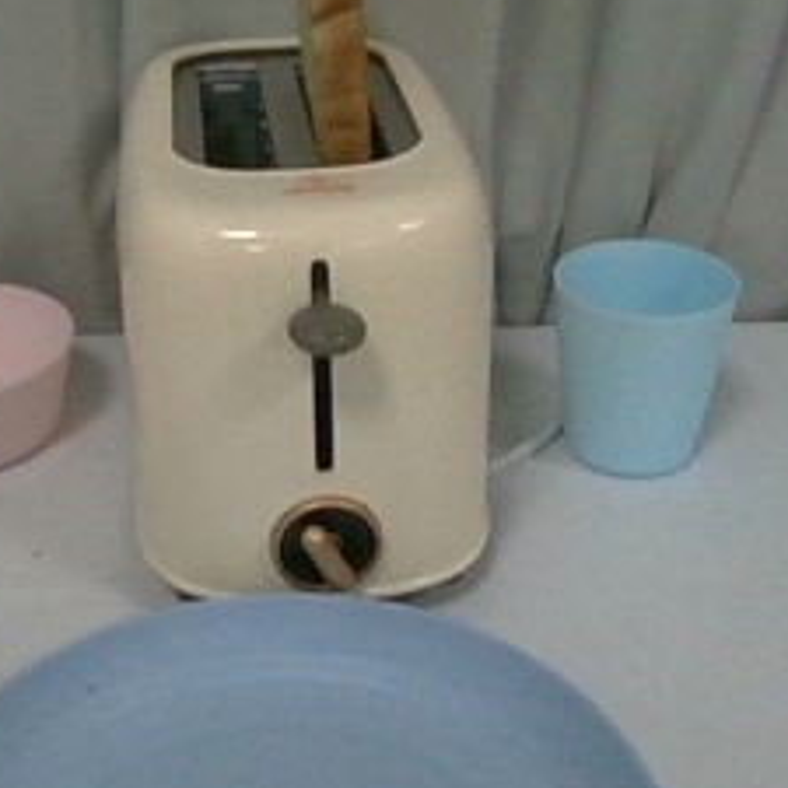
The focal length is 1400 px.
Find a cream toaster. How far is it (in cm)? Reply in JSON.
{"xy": [302, 295], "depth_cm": 45.6}
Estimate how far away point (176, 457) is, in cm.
49.6
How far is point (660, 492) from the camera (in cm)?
60.6
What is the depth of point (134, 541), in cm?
58.2
